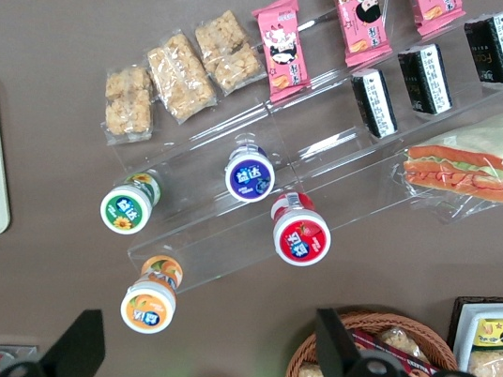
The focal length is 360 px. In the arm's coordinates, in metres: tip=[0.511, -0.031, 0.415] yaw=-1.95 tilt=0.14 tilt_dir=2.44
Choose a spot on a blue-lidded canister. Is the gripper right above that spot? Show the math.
Blue-lidded canister: pixel (250, 173)
Going straight down, the gripper lands at: (237, 176)
Offset right in the image ~ 0.013 m
Offset up in the image ~ 0.004 m
Image right, in the arm's axes = (cos(yaw), sin(yaw)) = (cos(-1.95), sin(-1.95)) = (-0.370, -0.929)
Image up, in the arm's axes = (-sin(yaw), cos(yaw)) = (0.929, -0.370)
Move = offset right * image right + offset up * image up = 0.013 * (-0.370, -0.929) + 0.004 * (0.929, -0.370) = (-0.001, -0.014) m
New position = tip + move = (0.511, -0.031) + (-0.001, -0.014) = (0.510, -0.045) m
Length of the move = sqrt((-0.001)**2 + (-0.014)**2) = 0.014 m
Lined up (within 0.02 m)? 0.014 < 0.02, so yes
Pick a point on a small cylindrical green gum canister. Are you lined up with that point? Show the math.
Small cylindrical green gum canister: pixel (129, 205)
Going straight down, the gripper lands at: (237, 176)
Offset right in the image ~ -0.123 m
Offset up in the image ~ -0.031 m
Image right, in the arm's axes = (cos(yaw), sin(yaw)) = (cos(-1.95), sin(-1.95)) = (-0.370, -0.929)
Image up, in the arm's axes = (-sin(yaw), cos(yaw)) = (0.929, -0.370)
Move = offset right * image right + offset up * image up = -0.123 * (-0.370, -0.929) + (-0.031) * (0.929, -0.370) = (0.017, 0.126) m
New position = tip + move = (0.511, -0.031) + (0.017, 0.126) = (0.528, 0.095) m
Length of the move = sqrt(0.017**2 + 0.126**2) = 0.127 m
Lined up (within 0.02 m)? 0.127 >= 0.02, so no
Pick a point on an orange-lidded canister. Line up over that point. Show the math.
Orange-lidded canister: pixel (150, 302)
Going straight down, the gripper lands at: (237, 176)
Offset right in the image ~ -0.090 m
Offset up in the image ~ -0.117 m
Image right, in the arm's axes = (cos(yaw), sin(yaw)) = (cos(-1.95), sin(-1.95)) = (-0.370, -0.929)
Image up, in the arm's axes = (-sin(yaw), cos(yaw)) = (0.929, -0.370)
Move = offset right * image right + offset up * image up = -0.090 * (-0.370, -0.929) + (-0.117) * (0.929, -0.370) = (-0.075, 0.127) m
New position = tip + move = (0.511, -0.031) + (-0.075, 0.127) = (0.436, 0.096) m
Length of the move = sqrt((-0.075)**2 + 0.127**2) = 0.147 m
Lined up already (within 0.02 m)? 0.147 >= 0.02, so no
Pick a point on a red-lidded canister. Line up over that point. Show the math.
Red-lidded canister: pixel (300, 234)
Going straight down, the gripper lands at: (237, 176)
Offset right in the image ~ 0.061 m
Offset up in the image ~ -0.043 m
Image right, in the arm's axes = (cos(yaw), sin(yaw)) = (cos(-1.95), sin(-1.95)) = (-0.370, -0.929)
Image up, in the arm's axes = (-sin(yaw), cos(yaw)) = (0.929, -0.370)
Move = offset right * image right + offset up * image up = 0.061 * (-0.370, -0.929) + (-0.043) * (0.929, -0.370) = (-0.063, -0.041) m
New position = tip + move = (0.511, -0.031) + (-0.063, -0.041) = (0.448, -0.072) m
Length of the move = sqrt((-0.063)**2 + (-0.041)**2) = 0.075 m
Lined up already (within 0.02 m)? 0.075 >= 0.02, so no
